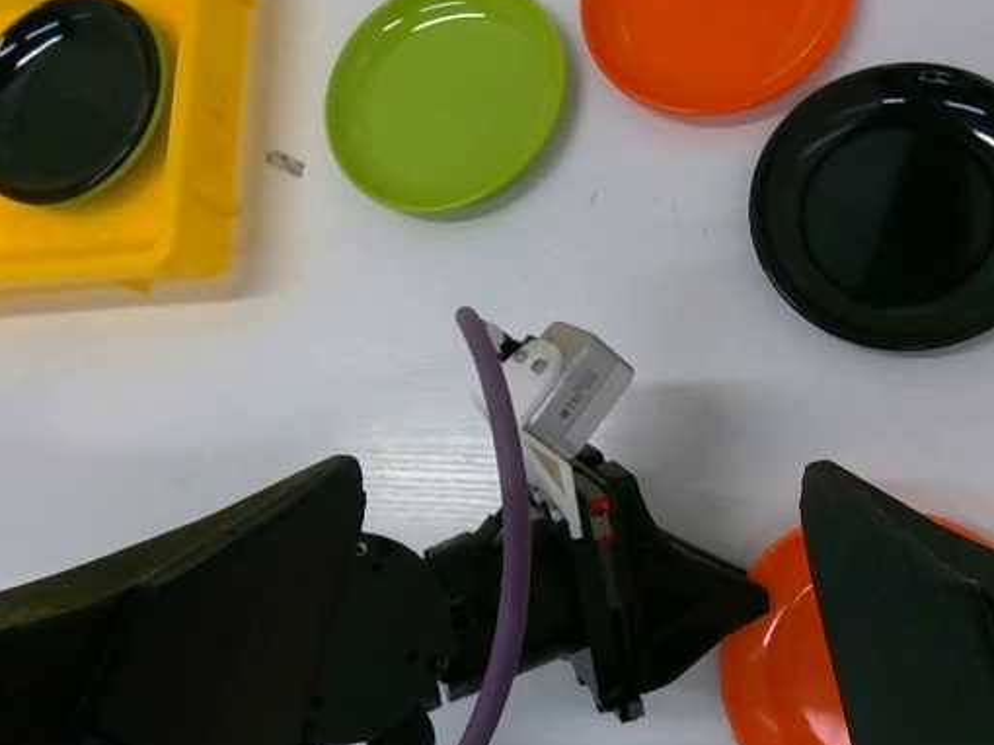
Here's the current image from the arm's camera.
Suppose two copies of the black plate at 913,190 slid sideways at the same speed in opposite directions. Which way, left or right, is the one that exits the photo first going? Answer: right
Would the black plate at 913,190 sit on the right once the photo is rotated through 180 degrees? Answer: no
